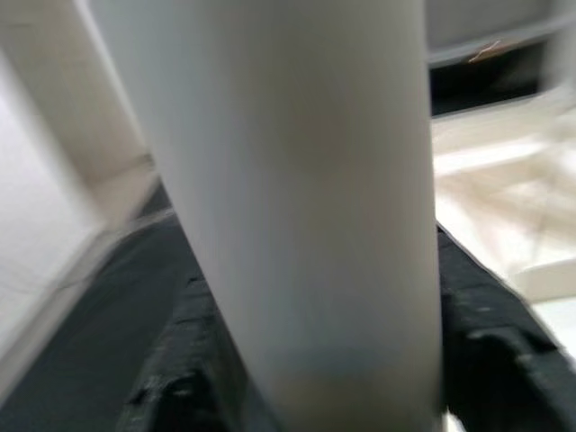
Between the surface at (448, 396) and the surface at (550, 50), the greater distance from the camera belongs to the surface at (550, 50).
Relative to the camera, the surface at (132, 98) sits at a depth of 0.051 metres.
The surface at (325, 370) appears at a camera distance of 0.055 metres.
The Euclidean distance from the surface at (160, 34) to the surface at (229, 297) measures 0.037 metres.
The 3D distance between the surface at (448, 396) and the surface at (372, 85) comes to 0.055 metres.
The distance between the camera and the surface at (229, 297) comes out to 0.055 metres.
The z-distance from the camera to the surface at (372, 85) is 0.047 metres.
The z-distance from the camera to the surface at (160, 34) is 0.043 metres.
